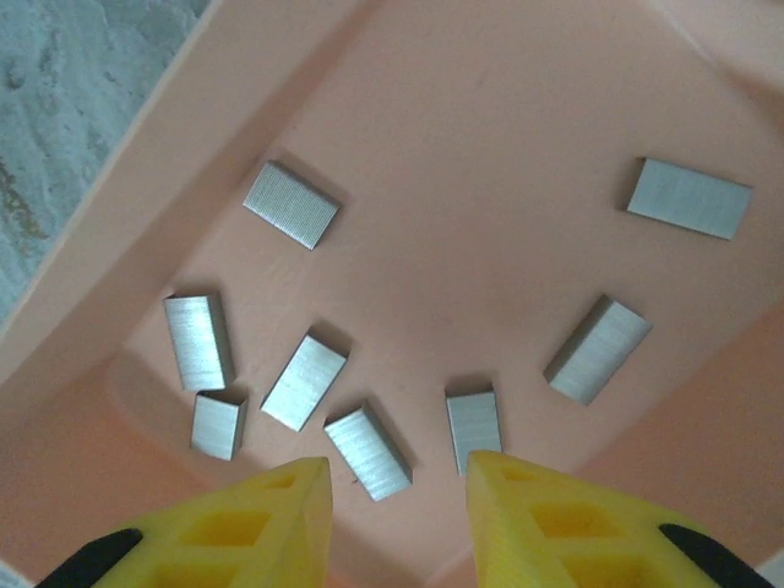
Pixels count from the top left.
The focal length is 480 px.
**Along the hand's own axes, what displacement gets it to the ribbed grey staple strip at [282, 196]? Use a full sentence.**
Using the gripper's own axes, the move from the fingertips to the ribbed grey staple strip at [282, 196] is 1 in left, 2 in up and 2 in forward.

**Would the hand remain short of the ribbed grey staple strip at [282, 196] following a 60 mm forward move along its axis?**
no

